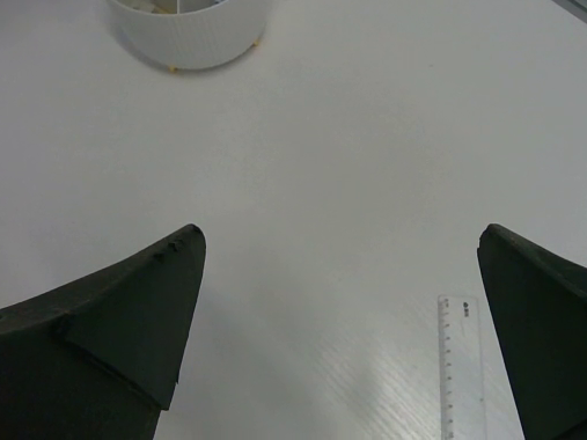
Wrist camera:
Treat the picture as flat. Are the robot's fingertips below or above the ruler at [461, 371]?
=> above
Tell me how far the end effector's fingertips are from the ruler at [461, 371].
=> ~266 mm
